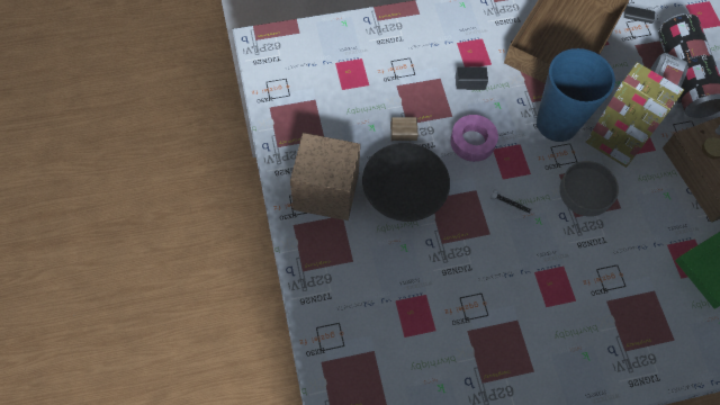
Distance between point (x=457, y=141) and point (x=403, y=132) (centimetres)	7
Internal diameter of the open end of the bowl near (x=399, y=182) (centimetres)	10
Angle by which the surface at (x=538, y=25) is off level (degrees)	1
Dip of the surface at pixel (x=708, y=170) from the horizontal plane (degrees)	1
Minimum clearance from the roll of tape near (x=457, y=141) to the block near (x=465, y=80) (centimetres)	5
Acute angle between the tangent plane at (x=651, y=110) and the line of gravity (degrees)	0
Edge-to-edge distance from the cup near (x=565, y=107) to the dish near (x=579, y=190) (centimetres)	4
